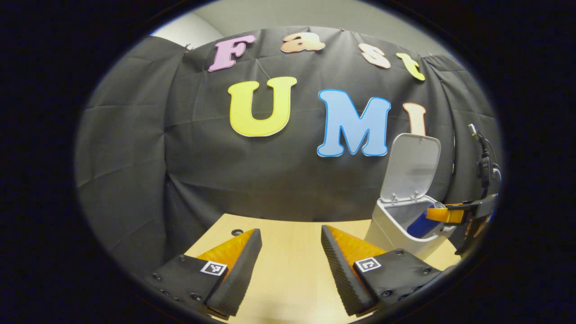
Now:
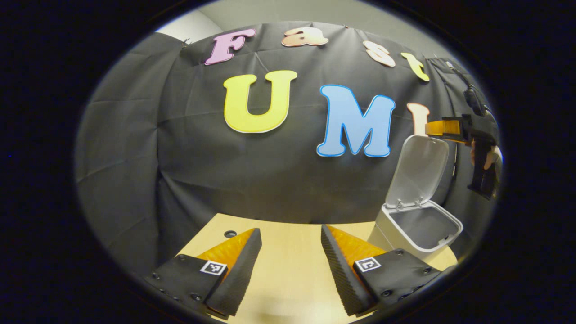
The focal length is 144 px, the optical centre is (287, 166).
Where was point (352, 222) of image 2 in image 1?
[352, 220]
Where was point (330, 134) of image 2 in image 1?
[330, 136]
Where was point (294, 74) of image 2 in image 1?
[294, 80]
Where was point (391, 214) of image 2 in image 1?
[387, 208]
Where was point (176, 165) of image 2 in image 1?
[183, 168]
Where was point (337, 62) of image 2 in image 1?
[334, 67]
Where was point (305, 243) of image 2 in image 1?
[308, 241]
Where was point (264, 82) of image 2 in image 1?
[266, 88]
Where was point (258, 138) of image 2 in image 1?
[262, 141]
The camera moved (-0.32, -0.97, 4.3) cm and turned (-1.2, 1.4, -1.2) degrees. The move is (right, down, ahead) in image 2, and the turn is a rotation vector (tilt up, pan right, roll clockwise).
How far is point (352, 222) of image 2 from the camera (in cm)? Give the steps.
Same point in image 1: (352, 220)
Lens distortion: too large to triangulate
Depth ≈ 65.4 cm
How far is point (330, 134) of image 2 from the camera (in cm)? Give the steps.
Same point in image 1: (330, 136)
Lens distortion: too large to triangulate
Depth ≈ 56.4 cm
